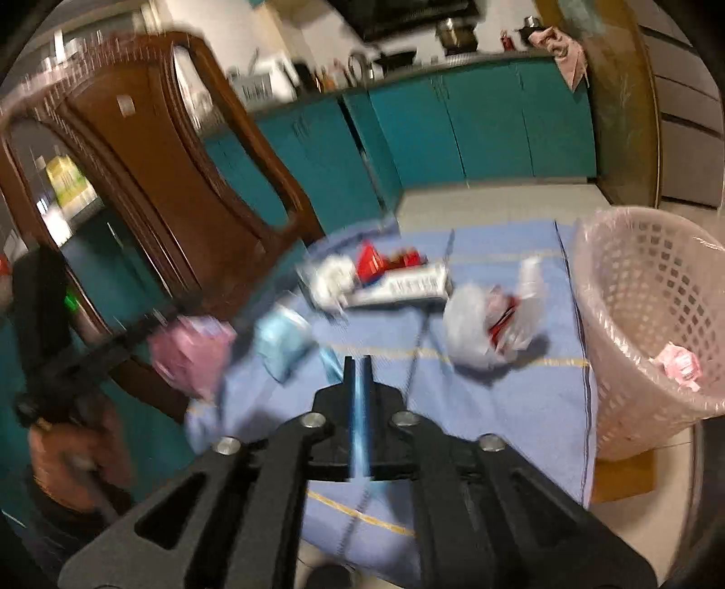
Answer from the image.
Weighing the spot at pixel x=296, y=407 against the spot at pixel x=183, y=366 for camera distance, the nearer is the spot at pixel x=183, y=366.
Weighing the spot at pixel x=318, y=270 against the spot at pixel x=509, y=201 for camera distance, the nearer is the spot at pixel x=318, y=270.
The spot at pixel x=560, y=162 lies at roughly 112.0cm from the camera.
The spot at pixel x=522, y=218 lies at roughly 110.4cm from the camera.
